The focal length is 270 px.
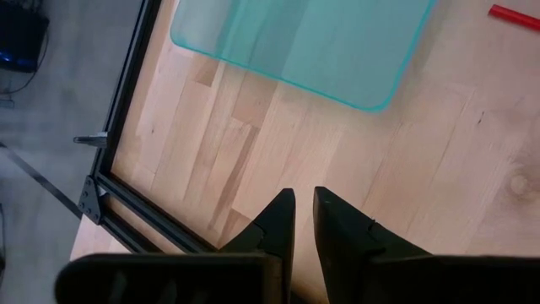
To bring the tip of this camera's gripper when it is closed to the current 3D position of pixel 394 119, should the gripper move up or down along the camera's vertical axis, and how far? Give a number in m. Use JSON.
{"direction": "up", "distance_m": 0.054}

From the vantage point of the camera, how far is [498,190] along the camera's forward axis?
23.1 cm

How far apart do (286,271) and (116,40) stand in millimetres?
2450

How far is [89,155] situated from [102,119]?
32.1cm

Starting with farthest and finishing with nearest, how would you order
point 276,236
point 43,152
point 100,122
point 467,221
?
point 43,152 → point 100,122 → point 467,221 → point 276,236

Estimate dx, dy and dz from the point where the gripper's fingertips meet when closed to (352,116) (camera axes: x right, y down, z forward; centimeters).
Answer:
(7.4, -5.9, 17.7)

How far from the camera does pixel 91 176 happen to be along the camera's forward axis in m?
0.450

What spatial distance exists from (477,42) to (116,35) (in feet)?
7.800

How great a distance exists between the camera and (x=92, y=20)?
217.6cm

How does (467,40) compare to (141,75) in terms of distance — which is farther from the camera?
(141,75)

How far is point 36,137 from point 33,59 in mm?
733

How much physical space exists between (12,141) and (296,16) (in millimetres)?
3578

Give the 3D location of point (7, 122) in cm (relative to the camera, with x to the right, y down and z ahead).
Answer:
(-272.8, -32.5, 277.9)

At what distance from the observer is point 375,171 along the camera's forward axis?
27.5 centimetres

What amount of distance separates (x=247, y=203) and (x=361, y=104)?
0.177 metres

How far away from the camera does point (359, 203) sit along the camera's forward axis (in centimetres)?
28.1

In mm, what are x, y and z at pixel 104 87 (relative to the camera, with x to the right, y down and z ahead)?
(-1293, -515, 2079)

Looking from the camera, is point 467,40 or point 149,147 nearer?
point 467,40

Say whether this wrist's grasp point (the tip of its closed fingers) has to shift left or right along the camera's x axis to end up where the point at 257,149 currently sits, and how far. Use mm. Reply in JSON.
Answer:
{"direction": "left", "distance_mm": 28}

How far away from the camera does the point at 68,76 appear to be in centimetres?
231.0

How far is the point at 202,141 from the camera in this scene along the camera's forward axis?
1.229 ft

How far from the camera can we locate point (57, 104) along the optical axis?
2.372 metres

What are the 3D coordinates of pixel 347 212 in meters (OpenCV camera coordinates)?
(0.022, 0.017, 0.081)

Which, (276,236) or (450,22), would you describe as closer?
(276,236)

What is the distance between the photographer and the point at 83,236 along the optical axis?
1.621 feet

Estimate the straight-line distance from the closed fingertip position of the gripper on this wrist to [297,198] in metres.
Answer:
0.205

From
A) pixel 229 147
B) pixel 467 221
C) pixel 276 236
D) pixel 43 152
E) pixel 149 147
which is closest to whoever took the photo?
pixel 276 236
